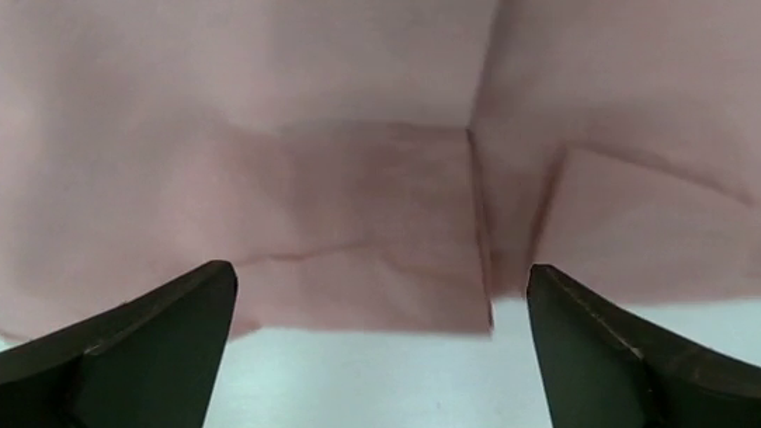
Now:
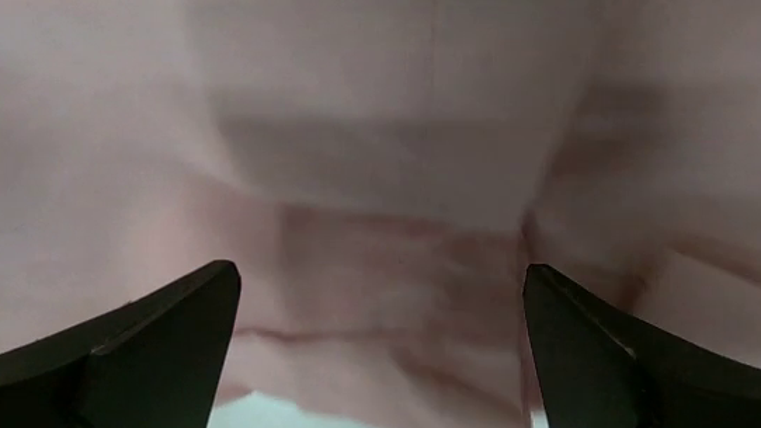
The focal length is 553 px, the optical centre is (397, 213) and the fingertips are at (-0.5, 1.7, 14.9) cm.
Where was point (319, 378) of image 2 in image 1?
[323, 290]
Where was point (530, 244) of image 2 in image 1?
[476, 153]
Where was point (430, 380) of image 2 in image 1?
[411, 277]
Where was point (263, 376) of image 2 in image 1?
[275, 301]
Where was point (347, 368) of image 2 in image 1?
[345, 277]
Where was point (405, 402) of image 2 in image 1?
[392, 298]
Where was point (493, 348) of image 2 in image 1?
[459, 242]
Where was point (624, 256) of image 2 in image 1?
[542, 156]
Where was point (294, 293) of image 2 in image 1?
[301, 212]
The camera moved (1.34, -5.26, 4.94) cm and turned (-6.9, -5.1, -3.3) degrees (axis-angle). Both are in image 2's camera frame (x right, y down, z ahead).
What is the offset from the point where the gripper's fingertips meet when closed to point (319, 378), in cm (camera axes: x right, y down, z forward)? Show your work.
Match in image 1: (323, 290)
Lens distortion: small
Corrected for the turn = (323, 290) rotated by (6.9, 5.1, 3.3) degrees = (371, 220)
Shift in y = 220 - 378 = -158 px
Pixels from centre = 220 - 213 = 7 px
Depth = (focal length * move down - pixels from centre * move ahead) / shift = (553 * (-5.26) - 7 * 4.94) / (-158) = (-2908.78 - 34.58) / (-158) = -2943.36 / (-158) = 18.6 cm
Right of the camera = (x - centre x) * depth / focal length = (319 - 397) * 18.6 / 553 = -2.6 cm
Down from the camera = (y - centre y) * depth / focal length = (378 - 213) * 18.6 / 553 = 5.5 cm
From the fingertips = (right, down, depth) - fingertips = (-2.6, 5.5, 18.6) - (-0.5, 1.7, 14.9) = (-2.1, 3.8, 3.7) cm
Would the fingertips close on that exact spot? no
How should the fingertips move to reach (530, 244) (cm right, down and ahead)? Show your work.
Match in image 1: (476, 153)
Lens distortion: small
Corrected for the turn = (476, 153) rotated by (6.9, 5.1, 3.3) degrees = (535, 89)
Shift in y = 89 - 244 = -155 px
Pixels from centre = 89 - 213 = -124 px
Depth = (focal length * move down - pixels from centre * move ahead) / shift = (553 * (-5.26) - (-124) * 4.94) / (-155) = (-2908.78 - (-612.56)) / (-155) = -2296.22 / (-155) = 14.8 cm
Right of the camera = (x - centre x) * depth / focal length = (530 - 397) * 14.8 / 553 = 3.6 cm
Down from the camera = (y - centre y) * depth / focal length = (244 - 213) * 14.8 / 553 = 0.8 cm
From the fingertips = (right, down, depth) - fingertips = (3.6, 0.8, 14.8) - (-0.5, 1.7, 14.9) = (4.1, -0.9, -0.1) cm
Would the fingertips close on that exact spot? maybe
